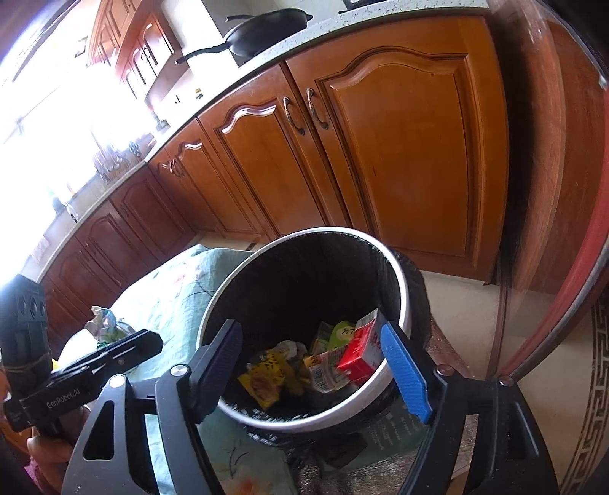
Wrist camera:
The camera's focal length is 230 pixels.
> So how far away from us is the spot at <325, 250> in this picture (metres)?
Approximately 0.270 metres.
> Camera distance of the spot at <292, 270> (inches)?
Approximately 11.6 inches.
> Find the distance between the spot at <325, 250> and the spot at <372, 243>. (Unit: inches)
Approximately 2.8 inches.
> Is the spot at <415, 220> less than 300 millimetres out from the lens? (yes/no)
No.
